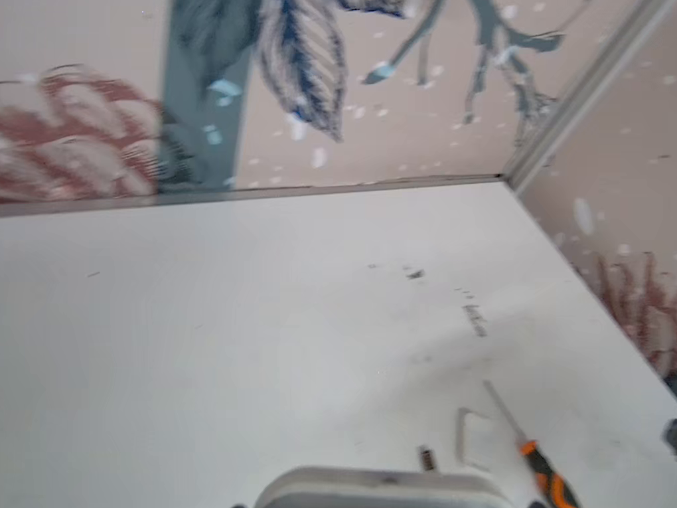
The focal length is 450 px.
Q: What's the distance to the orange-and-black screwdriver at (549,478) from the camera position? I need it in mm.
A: 428 mm
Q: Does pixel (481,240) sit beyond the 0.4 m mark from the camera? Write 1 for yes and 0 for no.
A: 1
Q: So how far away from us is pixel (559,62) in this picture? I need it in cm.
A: 68.5 cm
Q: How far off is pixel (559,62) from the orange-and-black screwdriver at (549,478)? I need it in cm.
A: 57.6 cm
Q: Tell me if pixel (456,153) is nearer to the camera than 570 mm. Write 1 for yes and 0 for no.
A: 0
